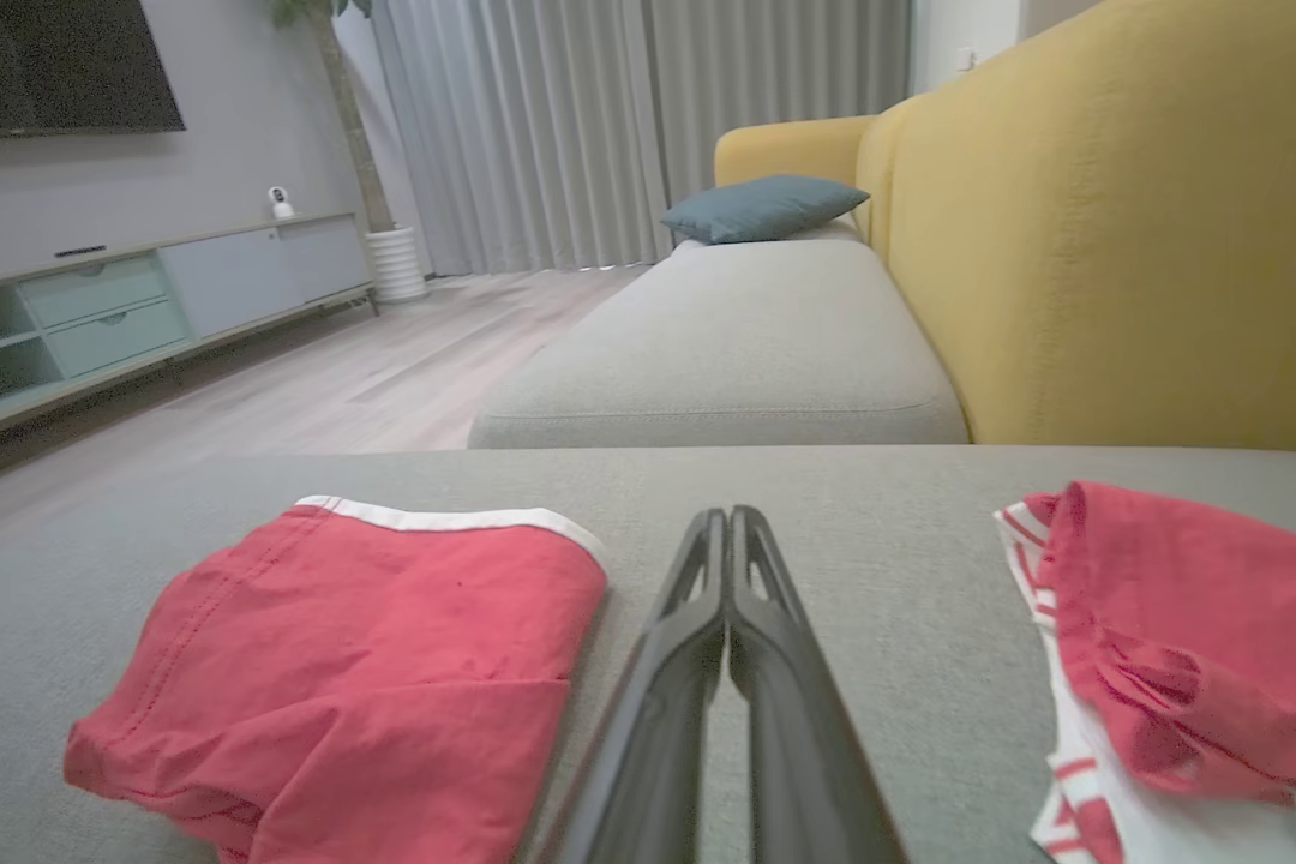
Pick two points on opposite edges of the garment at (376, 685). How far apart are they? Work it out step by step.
Actual size ≈ 14.8 cm
Endpoints: (125, 671), (566, 697)
Size in the image = √((566 - 125)² + (697 - 671)²) = 442 px
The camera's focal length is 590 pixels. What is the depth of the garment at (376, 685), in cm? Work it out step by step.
Distance from the camera = focal length × actual size / size in the image = 590 × 14.8 / 442 = 19.8 cm
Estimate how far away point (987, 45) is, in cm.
172.0
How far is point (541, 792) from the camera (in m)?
0.20
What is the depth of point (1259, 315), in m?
0.44
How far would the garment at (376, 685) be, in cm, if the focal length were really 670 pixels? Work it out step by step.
Distance from the camera = focal length × actual size / size in the image = 670 × 14.8 / 442 = 22.4 cm
